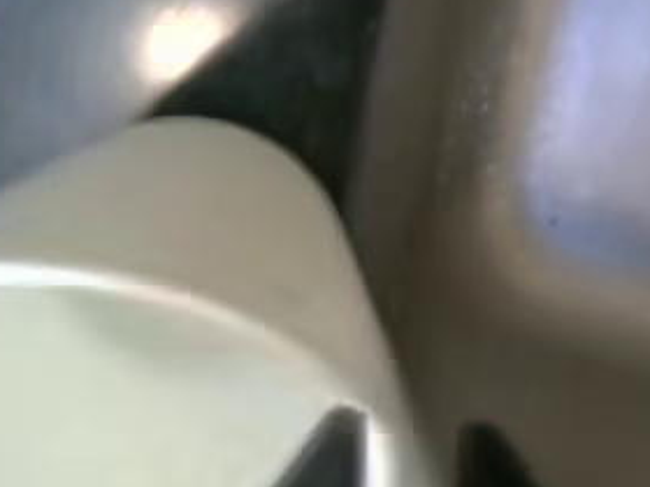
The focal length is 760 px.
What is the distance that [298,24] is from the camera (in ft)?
0.424

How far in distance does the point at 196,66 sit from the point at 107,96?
0.019m

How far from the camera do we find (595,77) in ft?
0.411

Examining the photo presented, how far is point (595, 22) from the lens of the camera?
12.0 centimetres

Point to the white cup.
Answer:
(89, 372)

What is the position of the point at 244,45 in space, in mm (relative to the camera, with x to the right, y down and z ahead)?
(-14, -35, 133)

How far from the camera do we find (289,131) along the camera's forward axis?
0.140 metres

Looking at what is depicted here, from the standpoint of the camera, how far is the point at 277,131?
14.0cm

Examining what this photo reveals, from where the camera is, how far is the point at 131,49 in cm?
13.9

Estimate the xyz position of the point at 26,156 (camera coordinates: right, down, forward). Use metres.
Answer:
(-0.058, -0.017, 0.155)

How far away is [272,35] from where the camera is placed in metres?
0.131

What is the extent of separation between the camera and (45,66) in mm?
144
